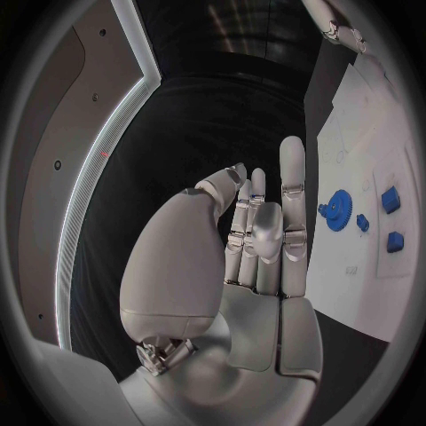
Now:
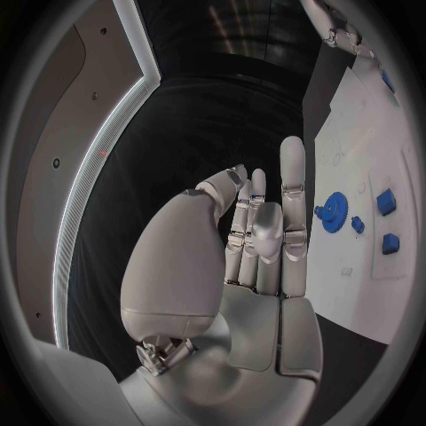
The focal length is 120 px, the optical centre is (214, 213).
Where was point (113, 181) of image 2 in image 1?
[114, 182]
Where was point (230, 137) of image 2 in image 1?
[231, 136]
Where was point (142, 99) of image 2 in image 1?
[143, 100]
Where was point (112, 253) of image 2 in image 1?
[113, 254]
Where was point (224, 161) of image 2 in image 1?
[225, 161]
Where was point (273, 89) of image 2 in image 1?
[274, 88]
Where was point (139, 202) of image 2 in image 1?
[140, 203]
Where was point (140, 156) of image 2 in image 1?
[141, 157]
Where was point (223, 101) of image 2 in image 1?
[223, 101]
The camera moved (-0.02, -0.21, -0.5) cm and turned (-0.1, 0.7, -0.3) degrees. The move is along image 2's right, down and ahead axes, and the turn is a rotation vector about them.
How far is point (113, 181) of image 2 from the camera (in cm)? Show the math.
Match in image 1: (114, 182)
Lens distortion: too large to triangulate
Depth: about 82.1 cm
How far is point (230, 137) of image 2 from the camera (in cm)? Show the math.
Match in image 1: (231, 136)
Lens distortion: too large to triangulate
Depth: about 66.6 cm
